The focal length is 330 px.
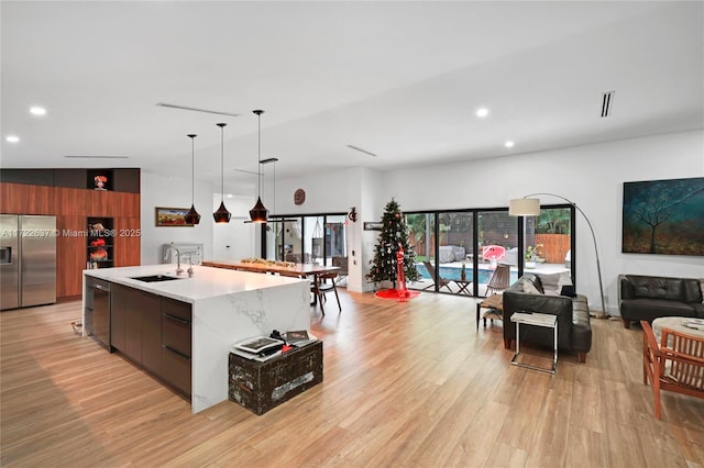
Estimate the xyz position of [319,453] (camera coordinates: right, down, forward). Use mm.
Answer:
(-217, 1465, 2234)

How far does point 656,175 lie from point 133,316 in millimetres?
7738

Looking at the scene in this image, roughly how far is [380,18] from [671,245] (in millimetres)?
6028

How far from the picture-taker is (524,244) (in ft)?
22.1

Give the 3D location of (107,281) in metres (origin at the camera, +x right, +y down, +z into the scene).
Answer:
(-2.94, 0.57, 4.02)

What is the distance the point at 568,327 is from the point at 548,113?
2688mm

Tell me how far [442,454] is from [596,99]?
410 centimetres

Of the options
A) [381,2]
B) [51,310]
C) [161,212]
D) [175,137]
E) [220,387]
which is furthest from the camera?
[161,212]

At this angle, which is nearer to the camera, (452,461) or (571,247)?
(452,461)

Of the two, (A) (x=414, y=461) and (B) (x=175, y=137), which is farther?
(B) (x=175, y=137)

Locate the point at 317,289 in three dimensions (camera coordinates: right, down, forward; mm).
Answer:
(-618, 991, 5973)

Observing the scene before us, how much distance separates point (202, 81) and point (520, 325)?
14.7 feet

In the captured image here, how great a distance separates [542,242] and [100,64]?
7106mm

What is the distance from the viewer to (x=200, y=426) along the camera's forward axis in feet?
8.31

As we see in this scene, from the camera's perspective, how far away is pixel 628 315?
497 cm

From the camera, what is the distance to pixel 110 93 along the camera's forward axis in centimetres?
334

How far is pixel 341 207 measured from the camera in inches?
334

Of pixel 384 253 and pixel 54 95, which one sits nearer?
pixel 54 95

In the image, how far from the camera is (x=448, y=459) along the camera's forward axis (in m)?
2.18

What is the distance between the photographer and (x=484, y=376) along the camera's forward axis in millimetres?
3418

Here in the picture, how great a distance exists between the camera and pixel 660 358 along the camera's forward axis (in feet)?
8.95

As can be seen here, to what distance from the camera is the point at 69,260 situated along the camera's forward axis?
702 cm

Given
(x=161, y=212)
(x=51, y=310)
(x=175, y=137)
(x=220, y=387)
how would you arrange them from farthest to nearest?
(x=161, y=212) → (x=51, y=310) → (x=175, y=137) → (x=220, y=387)
